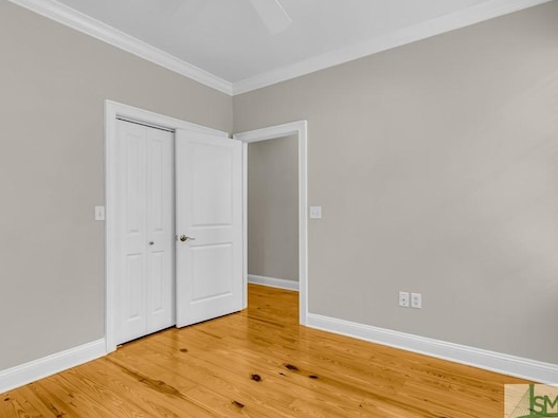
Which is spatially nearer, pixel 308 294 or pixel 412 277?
pixel 412 277

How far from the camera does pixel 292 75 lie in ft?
11.1

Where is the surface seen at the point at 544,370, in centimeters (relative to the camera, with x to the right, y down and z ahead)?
(181, 110, 222)

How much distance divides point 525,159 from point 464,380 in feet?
5.31

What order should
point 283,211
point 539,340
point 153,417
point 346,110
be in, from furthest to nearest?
point 283,211 → point 346,110 → point 539,340 → point 153,417

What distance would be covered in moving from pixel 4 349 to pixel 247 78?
3.27m

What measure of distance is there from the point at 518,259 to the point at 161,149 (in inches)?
125

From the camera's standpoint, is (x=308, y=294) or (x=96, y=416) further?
(x=308, y=294)

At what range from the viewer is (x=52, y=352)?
233 cm

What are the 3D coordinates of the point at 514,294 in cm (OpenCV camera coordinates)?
(169, 62, 233)

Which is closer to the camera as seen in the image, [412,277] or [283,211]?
[412,277]

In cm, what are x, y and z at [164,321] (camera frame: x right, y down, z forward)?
(-115, 113, 321)

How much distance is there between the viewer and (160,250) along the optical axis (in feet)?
10.5

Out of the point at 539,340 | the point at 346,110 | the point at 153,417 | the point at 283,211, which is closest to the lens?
the point at 153,417

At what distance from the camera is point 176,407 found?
6.29 feet

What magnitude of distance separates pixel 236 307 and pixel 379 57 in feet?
9.94

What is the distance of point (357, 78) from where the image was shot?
3013mm

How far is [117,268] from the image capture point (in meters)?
2.76

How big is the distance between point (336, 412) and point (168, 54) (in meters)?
3.28

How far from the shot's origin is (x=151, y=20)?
2534 mm

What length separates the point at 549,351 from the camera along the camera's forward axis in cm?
221

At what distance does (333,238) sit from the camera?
316 centimetres

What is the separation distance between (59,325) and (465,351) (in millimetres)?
3088
